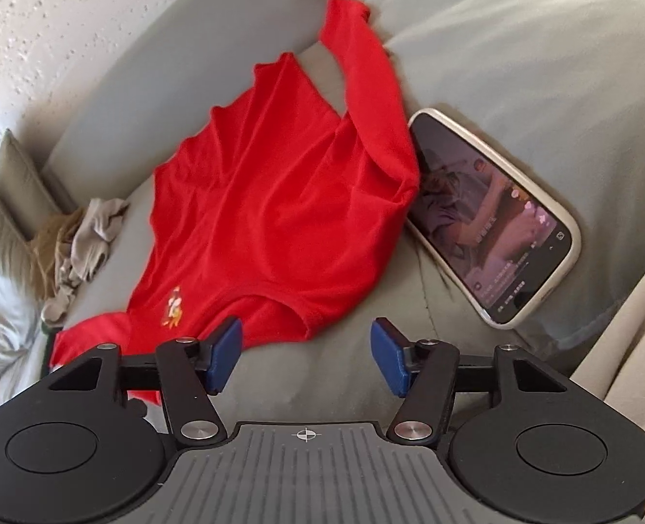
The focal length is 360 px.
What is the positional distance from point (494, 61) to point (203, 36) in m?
0.58

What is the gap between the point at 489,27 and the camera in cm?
21.2

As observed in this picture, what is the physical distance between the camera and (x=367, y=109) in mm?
304

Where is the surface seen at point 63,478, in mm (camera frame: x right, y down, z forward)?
(-40, 35, 38)

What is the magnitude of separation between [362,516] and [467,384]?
0.181 ft

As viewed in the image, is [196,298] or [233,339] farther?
[196,298]

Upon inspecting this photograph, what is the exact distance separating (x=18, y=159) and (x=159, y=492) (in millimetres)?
1140

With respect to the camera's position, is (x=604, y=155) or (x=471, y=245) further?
(x=471, y=245)

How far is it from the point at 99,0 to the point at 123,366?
906 millimetres

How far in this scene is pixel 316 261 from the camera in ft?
0.89

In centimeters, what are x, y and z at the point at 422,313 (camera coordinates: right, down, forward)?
(6.5, 3.4, 22.7)

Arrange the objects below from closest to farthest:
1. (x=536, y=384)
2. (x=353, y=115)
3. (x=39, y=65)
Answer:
(x=536, y=384) < (x=353, y=115) < (x=39, y=65)

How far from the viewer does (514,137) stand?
193mm

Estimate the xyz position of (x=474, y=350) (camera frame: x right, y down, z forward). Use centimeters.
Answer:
(9.1, 5.4, 20.0)

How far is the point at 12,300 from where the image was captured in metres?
0.80

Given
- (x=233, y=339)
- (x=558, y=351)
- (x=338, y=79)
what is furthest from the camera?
(x=338, y=79)

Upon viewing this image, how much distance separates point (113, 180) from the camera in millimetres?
789

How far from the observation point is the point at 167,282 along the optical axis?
0.42 meters

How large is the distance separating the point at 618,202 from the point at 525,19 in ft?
0.49

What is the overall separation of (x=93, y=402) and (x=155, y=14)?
2.877ft

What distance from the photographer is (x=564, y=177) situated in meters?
0.17

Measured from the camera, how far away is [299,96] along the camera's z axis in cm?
45.5

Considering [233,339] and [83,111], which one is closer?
[233,339]
